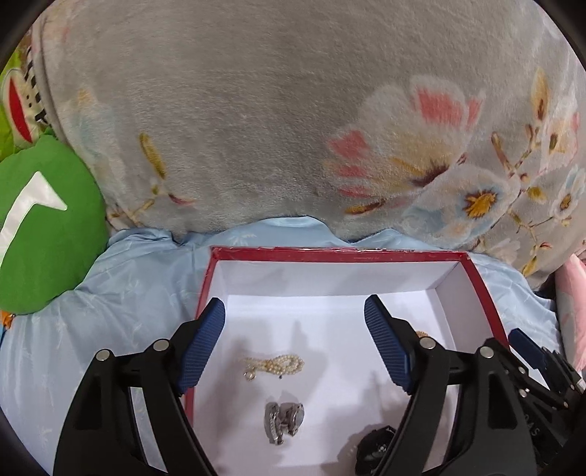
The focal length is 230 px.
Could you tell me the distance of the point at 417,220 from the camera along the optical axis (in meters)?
0.318

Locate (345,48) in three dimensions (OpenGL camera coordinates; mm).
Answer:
(46, 166, -141)

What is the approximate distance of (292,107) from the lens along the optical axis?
0.642ft

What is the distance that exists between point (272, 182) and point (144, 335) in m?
0.253

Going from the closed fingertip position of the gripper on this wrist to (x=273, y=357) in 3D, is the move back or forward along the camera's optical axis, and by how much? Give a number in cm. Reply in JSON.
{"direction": "forward", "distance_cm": 9.5}

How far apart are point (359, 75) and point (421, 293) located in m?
0.304

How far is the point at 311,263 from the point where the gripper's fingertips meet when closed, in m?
0.108

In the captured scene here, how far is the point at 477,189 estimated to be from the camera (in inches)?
9.56

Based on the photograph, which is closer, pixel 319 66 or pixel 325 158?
pixel 319 66

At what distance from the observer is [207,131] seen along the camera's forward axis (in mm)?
218

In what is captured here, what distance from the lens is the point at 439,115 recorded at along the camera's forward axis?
17.5 cm

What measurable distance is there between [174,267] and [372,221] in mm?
294

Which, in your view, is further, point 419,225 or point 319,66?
point 419,225

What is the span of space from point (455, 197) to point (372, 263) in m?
0.175

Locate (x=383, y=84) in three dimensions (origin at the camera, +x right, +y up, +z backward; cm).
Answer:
(8.5, 14.3, -16.3)

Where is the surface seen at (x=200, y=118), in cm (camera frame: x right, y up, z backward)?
(-10.0, 12.8, -20.4)

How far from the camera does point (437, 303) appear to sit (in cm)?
28.8

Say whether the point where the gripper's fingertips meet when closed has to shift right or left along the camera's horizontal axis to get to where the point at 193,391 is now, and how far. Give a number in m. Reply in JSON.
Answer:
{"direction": "left", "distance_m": 0.074}

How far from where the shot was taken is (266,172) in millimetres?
263

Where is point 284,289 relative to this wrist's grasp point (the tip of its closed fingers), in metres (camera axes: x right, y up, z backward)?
(-0.010, -0.028, -0.138)

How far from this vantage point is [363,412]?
0.599 feet

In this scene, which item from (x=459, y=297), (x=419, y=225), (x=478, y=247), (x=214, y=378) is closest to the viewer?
(x=214, y=378)

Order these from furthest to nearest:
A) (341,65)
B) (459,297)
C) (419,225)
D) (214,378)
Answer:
(419,225) → (459,297) → (214,378) → (341,65)

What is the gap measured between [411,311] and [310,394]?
0.182 metres

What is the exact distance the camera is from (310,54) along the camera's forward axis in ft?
0.493

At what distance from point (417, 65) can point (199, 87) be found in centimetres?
21.4
